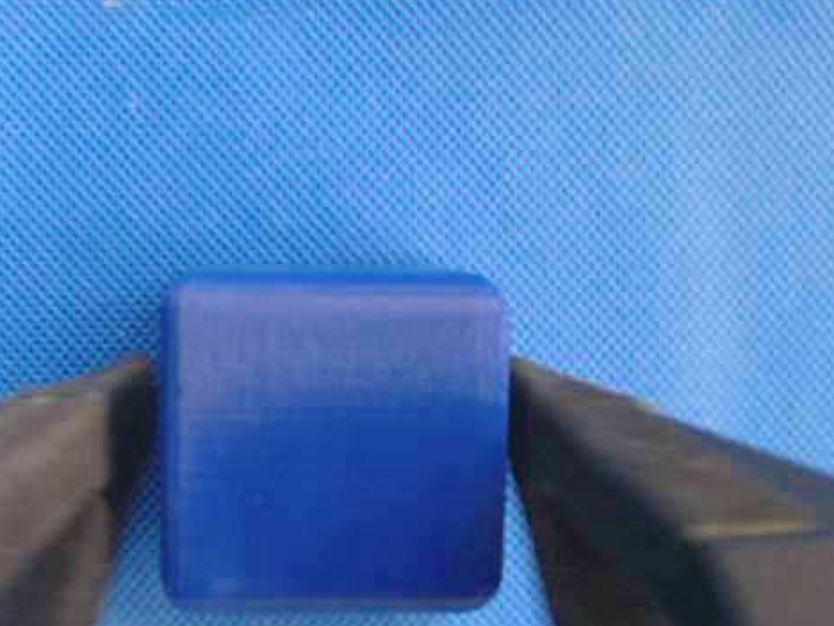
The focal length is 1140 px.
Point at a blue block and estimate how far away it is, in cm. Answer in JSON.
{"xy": [334, 402], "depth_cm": 13.1}
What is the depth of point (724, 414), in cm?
17.3
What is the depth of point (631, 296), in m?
0.170
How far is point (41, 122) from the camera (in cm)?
16.3
